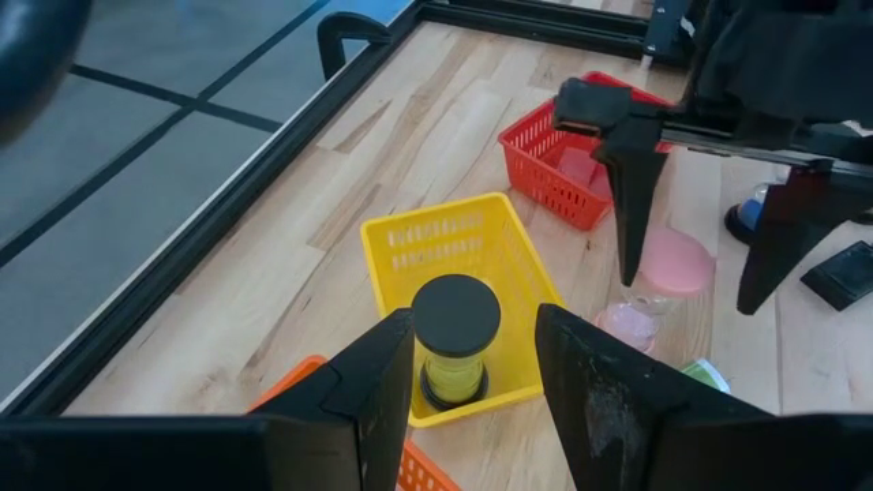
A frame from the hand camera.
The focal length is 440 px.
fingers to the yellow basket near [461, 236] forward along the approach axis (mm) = 238
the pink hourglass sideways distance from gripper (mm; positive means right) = 124
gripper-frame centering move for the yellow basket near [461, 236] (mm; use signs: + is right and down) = 7, 55
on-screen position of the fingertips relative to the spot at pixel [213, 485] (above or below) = above
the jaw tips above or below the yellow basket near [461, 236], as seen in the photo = below
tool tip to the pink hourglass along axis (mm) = 135
